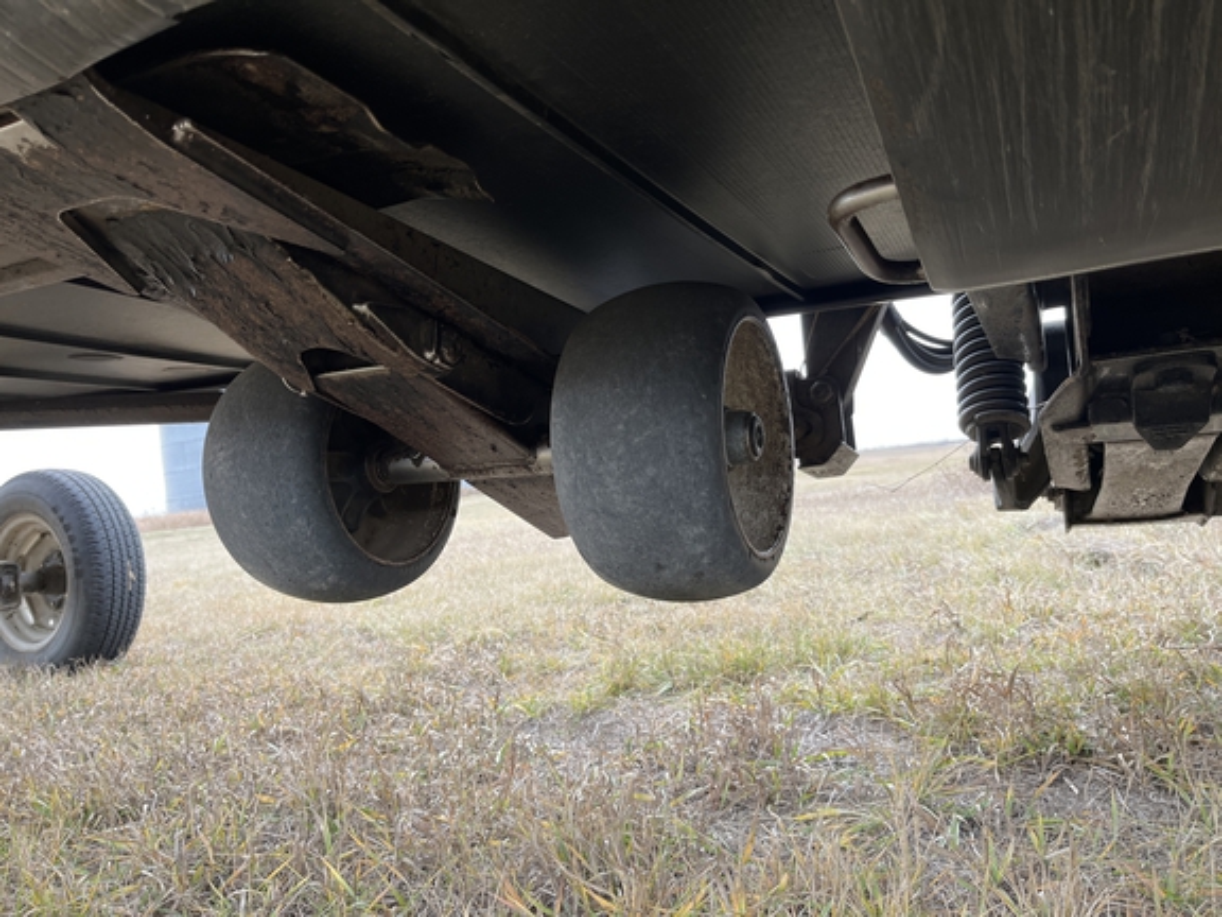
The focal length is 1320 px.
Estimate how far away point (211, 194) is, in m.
1.199
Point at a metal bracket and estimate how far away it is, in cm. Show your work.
Location: (862, 236)
Edge pixels: (849, 187), (896, 283)
Span in pixels = √((896 − 849)² + (283 − 187)²) = 107 px
Real span ≈ 10.4 cm
Distance from the camera = focal length × real span ÷ span in pixels = 1320 × 10.4 ÷ 107 = 128.3 cm
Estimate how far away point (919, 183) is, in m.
1.061
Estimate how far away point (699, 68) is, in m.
1.259
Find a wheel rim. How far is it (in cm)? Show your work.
Location: (771, 444)
Edge pixels: (752, 319), (769, 555)
Span in pixels = √((769 − 752)² + (555 − 319)²) = 237 px
Real span ≈ 30.2 cm
Distance from the camera = focal length × real span ÷ span in pixels = 1320 × 30.2 ÷ 237 = 168.2 cm
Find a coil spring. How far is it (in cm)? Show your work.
Location: (985, 378)
Edge pixels: (955, 296), (1010, 440)
Span in pixels = √((1010 − 955)² + (440 − 296)²) = 154 px
Real span ≈ 24.0 cm
Distance from the camera = focal length × real span ÷ span in pixels = 1320 × 24.0 ÷ 154 = 205.7 cm
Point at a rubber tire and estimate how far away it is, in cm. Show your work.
Location: (662, 444)
Edge pixels: (650, 287), (679, 597)
Span in pixels = √((679 − 650)² + (597 − 287)²) = 311 px
Real span ≈ 35.3 cm
Distance from the camera = focal length × real span ÷ span in pixels = 1320 × 35.3 ÷ 311 = 149.8 cm
